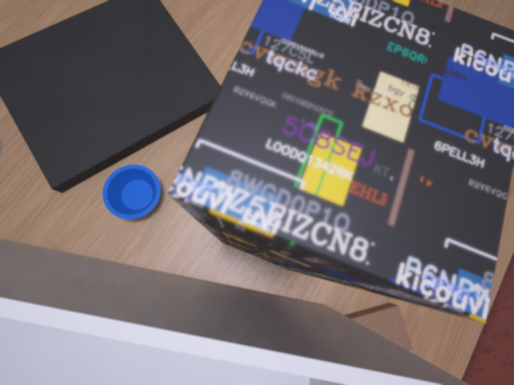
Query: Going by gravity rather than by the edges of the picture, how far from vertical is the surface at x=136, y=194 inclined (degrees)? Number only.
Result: 90
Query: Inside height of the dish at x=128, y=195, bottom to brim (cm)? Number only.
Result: 1.7
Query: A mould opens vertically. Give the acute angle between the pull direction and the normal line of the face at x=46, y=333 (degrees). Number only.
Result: 0
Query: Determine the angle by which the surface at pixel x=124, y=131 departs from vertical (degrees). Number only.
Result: 90
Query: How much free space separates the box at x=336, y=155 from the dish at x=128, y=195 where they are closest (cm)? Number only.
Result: 7.9
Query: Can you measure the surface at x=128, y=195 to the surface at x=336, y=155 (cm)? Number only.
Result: 29.2
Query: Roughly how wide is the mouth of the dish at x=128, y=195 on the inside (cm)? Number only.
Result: 5.1
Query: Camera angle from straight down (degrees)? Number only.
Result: 13
